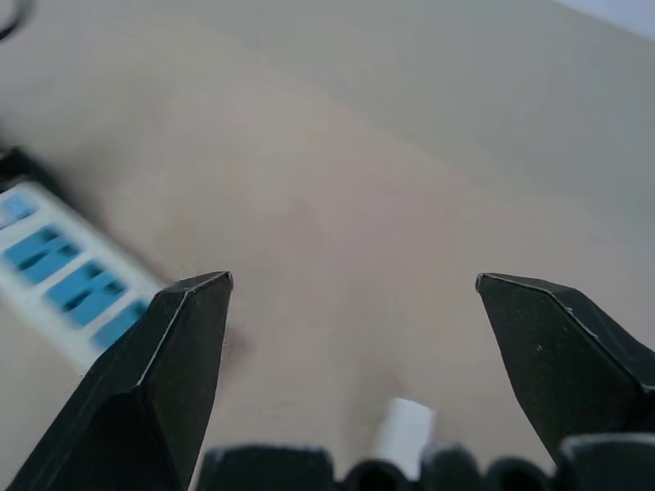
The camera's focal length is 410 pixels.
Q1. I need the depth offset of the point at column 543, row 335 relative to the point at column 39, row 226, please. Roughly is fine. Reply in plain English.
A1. About -169 mm.

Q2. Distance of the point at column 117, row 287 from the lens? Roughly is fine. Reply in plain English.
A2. It's 229 mm away.

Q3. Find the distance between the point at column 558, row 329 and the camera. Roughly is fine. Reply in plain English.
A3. Approximately 71 mm.

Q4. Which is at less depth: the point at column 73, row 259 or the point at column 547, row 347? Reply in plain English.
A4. The point at column 547, row 347 is the nearer one.

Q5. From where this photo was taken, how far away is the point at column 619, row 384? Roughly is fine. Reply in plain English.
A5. 59 mm, roughly.

